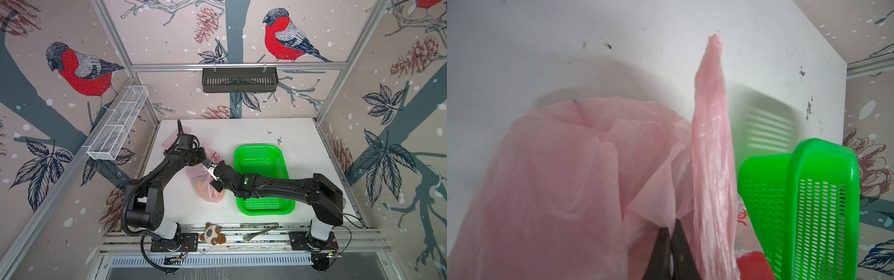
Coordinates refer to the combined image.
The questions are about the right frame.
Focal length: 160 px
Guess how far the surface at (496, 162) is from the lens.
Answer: Somewhere near 4.8 inches.
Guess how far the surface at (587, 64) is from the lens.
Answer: Somewhere near 6.2 inches.
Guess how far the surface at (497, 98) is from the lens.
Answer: Somewhere near 4.9 inches.
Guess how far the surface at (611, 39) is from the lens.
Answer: Somewhere near 6.6 inches.
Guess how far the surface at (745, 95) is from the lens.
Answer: Somewhere near 11.1 inches.
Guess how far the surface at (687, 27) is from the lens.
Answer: Somewhere near 8.5 inches.
